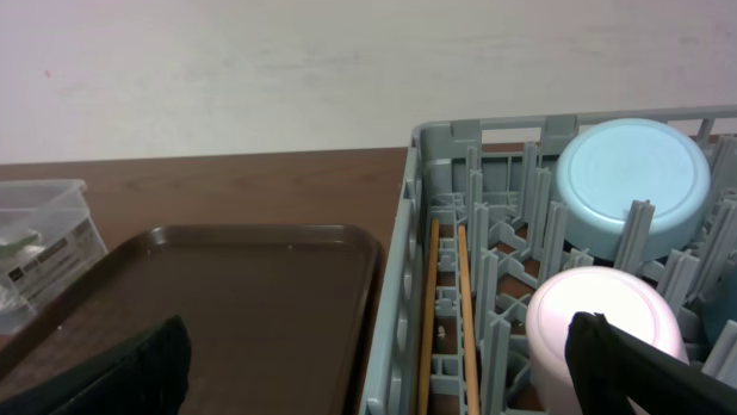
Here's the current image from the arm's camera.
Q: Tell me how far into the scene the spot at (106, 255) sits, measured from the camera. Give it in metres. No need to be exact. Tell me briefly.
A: Measured from the camera, the spot at (106, 255) is 0.42 m away.
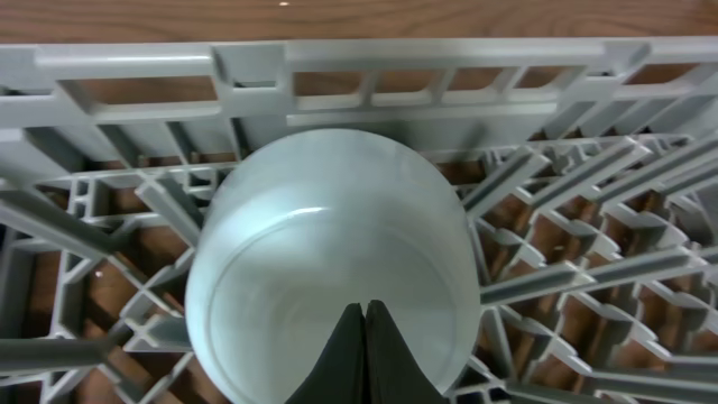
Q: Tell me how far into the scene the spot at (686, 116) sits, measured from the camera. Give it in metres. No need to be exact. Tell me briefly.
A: Measured from the camera, the spot at (686, 116) is 0.26 m away.
